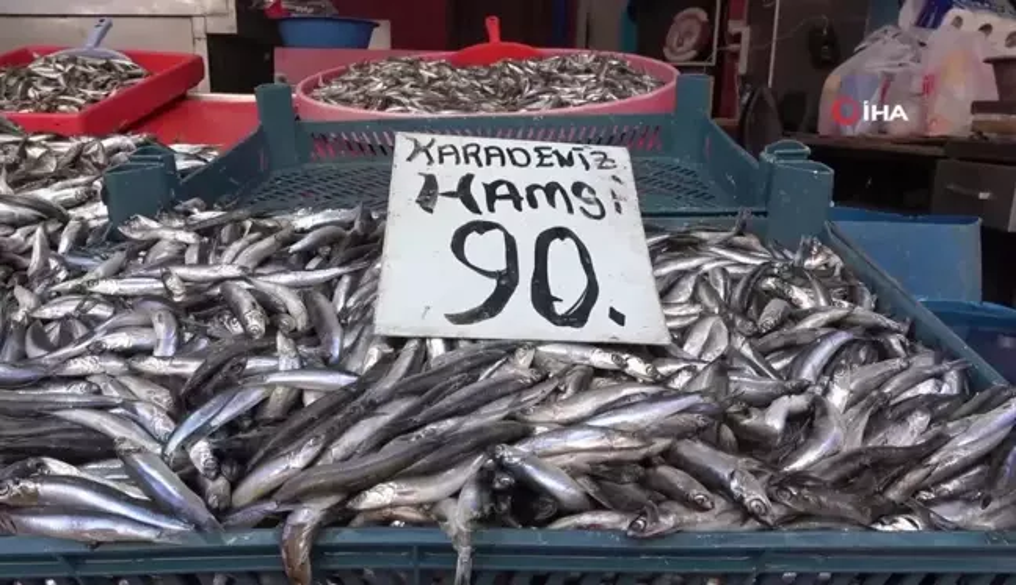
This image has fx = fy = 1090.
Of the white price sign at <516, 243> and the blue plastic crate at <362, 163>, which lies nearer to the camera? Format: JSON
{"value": "white price sign"}
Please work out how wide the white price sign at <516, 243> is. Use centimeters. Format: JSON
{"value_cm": 13.0}
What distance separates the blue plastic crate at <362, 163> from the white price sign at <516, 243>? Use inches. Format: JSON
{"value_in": 11.5}
